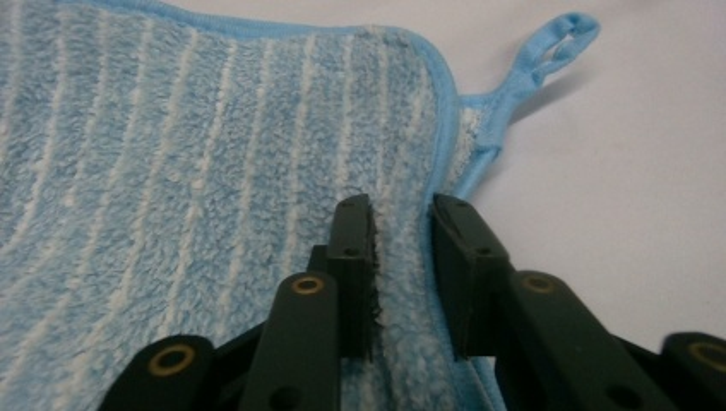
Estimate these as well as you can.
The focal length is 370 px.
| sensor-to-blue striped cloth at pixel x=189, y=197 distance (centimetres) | 10 |
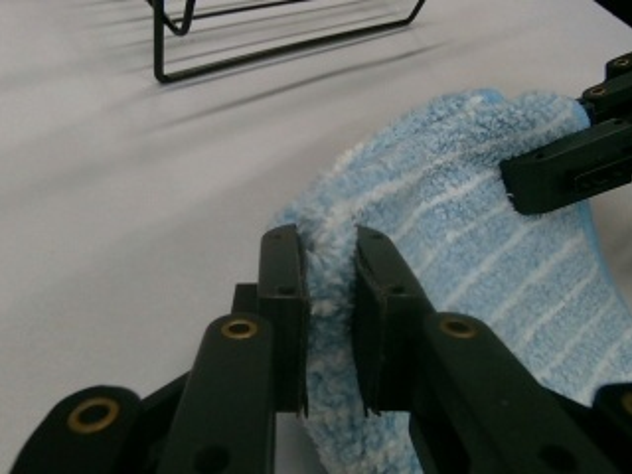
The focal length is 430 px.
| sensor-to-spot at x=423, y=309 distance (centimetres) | 7 |
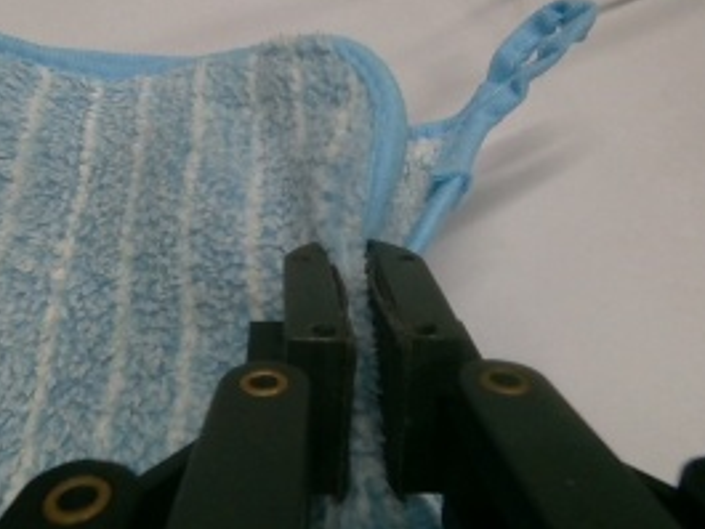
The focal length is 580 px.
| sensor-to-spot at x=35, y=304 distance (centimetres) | 11 |
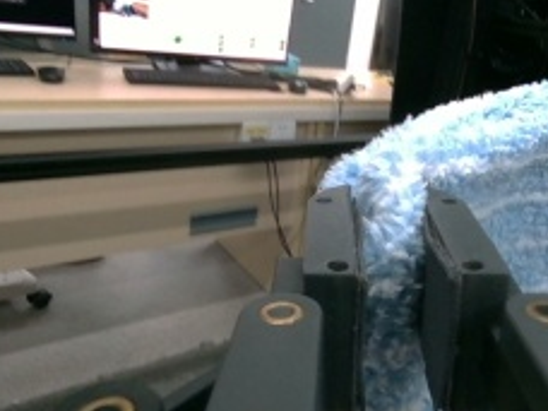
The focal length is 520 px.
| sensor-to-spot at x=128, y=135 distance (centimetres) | 126 |
